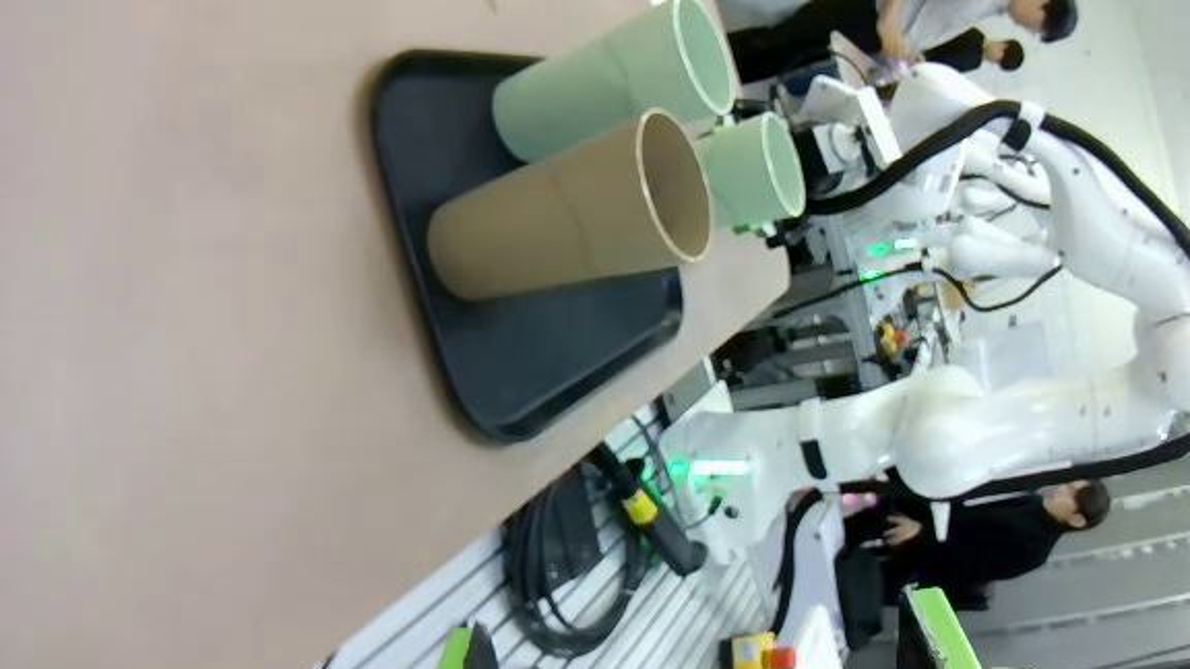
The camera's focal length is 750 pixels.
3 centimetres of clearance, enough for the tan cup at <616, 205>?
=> no
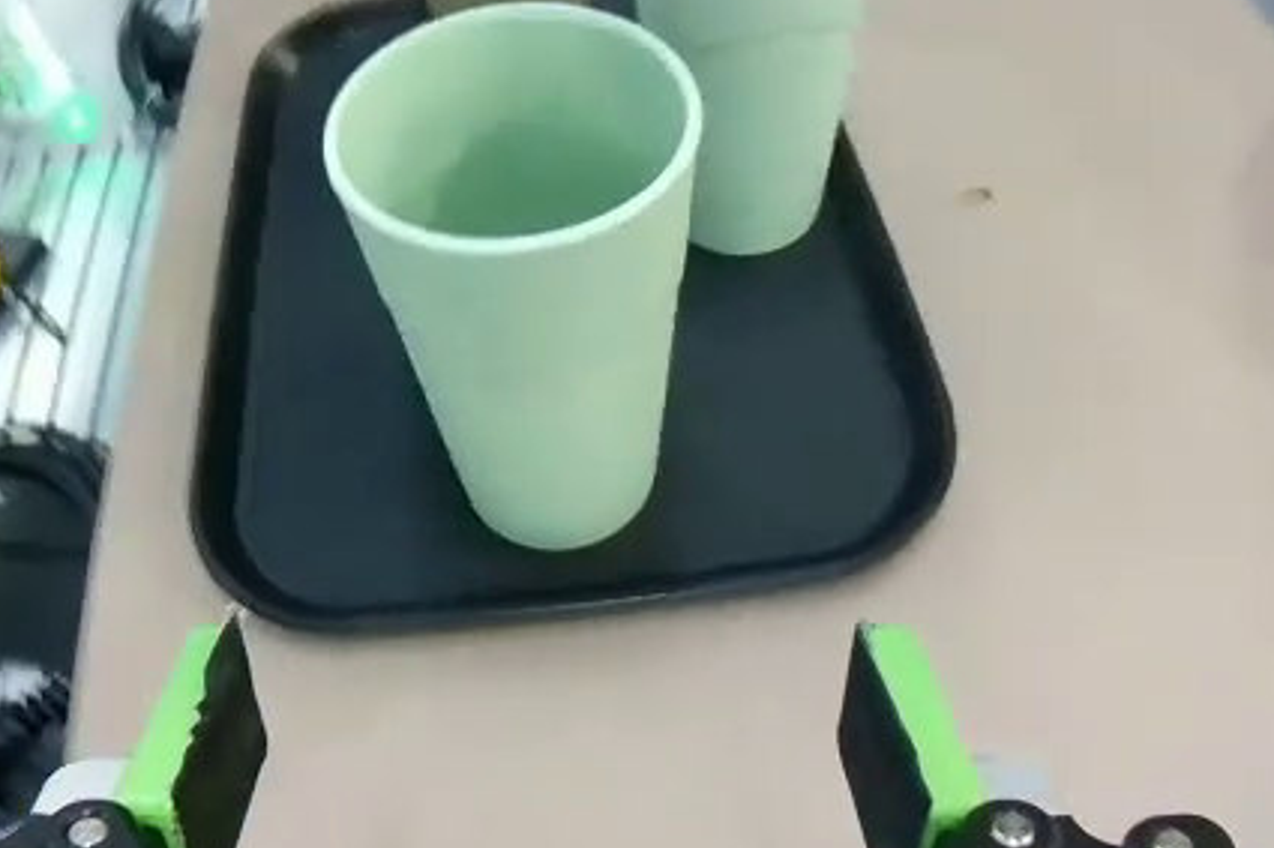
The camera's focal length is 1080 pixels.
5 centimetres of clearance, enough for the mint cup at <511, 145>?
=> no
